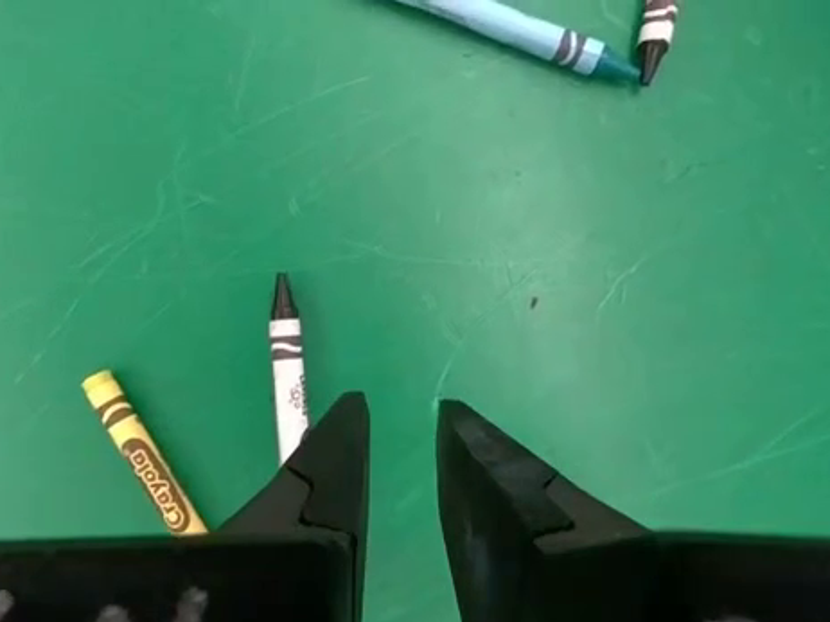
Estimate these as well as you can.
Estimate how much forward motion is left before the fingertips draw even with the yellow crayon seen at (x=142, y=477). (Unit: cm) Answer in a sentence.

Along where the gripper points, the separation between its tips and the yellow crayon seen at (x=142, y=477) is 4.0 cm.

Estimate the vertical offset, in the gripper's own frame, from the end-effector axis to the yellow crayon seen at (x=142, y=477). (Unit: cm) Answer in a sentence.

The TCP, moving up or down in gripper coordinates to center on the yellow crayon seen at (x=142, y=477), needs to go 4.1 cm down.

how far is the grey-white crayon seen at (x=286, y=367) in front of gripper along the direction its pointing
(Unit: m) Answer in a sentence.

Along where the gripper points, the separation between its tips and the grey-white crayon seen at (x=286, y=367) is 0.051 m.

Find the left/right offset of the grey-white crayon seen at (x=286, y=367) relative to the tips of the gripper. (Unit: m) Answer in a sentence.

Compared with the fingertips, the grey-white crayon seen at (x=286, y=367) sits off to the side by 0.028 m left.

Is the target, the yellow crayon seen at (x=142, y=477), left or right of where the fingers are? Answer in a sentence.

Relative to the gripper, the yellow crayon seen at (x=142, y=477) is on the left.

